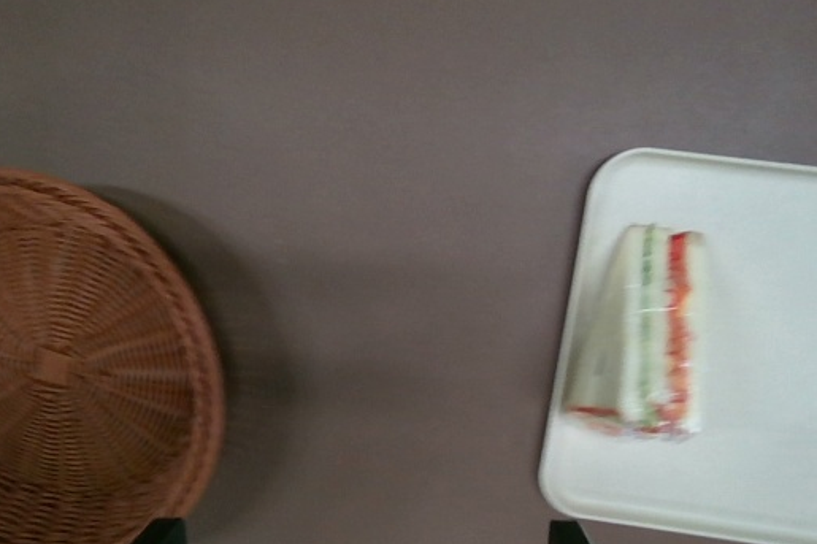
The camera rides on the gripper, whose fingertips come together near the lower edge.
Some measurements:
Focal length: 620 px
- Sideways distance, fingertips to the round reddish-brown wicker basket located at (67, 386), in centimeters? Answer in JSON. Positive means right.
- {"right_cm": -26.0}
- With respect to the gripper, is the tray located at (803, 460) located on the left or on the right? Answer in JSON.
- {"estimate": "right"}
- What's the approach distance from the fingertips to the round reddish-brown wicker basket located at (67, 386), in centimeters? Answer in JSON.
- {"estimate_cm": 31.3}
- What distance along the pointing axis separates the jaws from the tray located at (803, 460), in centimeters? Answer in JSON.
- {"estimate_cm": 26.3}
